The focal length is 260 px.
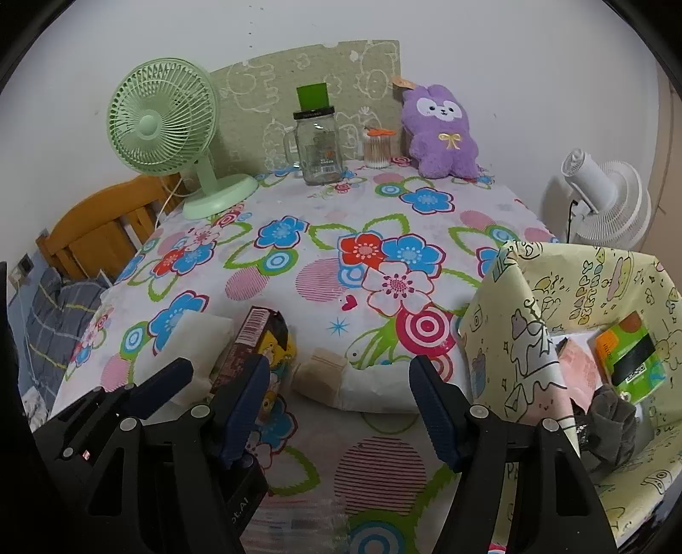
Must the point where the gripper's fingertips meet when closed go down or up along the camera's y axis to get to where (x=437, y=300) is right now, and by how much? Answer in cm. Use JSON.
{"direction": "up", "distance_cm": 2.9}

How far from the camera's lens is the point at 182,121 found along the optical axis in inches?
11.07

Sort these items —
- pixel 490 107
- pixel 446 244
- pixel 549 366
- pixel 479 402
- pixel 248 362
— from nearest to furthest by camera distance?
pixel 549 366
pixel 248 362
pixel 479 402
pixel 446 244
pixel 490 107

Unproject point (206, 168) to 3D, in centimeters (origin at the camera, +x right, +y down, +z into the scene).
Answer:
(-26.2, -24.6, 43.3)

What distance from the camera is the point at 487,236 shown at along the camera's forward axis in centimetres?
28.8

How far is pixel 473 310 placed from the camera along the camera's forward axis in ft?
0.52

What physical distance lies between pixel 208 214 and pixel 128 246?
50.9cm

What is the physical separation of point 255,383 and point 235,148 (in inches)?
23.52

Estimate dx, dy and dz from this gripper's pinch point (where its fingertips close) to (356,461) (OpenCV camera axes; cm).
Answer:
(1.1, 7.2, 1.5)

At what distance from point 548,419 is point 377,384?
0.13 metres

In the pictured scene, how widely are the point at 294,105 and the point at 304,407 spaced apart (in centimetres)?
56.1

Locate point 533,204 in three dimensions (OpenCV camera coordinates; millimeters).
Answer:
(575, -260, 586)

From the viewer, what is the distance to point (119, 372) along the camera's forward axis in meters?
0.21

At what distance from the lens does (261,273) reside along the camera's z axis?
0.950 ft

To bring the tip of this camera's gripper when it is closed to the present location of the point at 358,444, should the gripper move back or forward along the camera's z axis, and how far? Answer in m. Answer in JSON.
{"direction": "forward", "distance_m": 0.023}

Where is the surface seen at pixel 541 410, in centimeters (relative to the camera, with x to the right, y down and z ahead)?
(7.8, 4.6, 7.1)

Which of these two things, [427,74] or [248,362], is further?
[427,74]

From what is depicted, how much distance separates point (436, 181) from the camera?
1.359 ft

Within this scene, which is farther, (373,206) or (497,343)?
(373,206)

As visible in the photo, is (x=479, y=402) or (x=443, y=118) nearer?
(x=479, y=402)

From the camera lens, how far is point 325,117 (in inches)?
14.45

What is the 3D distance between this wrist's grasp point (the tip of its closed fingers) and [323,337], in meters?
0.09

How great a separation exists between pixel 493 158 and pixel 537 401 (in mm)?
657

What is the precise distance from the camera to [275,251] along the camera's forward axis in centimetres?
31.6

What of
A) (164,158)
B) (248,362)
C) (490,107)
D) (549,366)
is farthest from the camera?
(490,107)

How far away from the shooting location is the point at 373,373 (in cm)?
18.4

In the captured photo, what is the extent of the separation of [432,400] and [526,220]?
0.36 meters
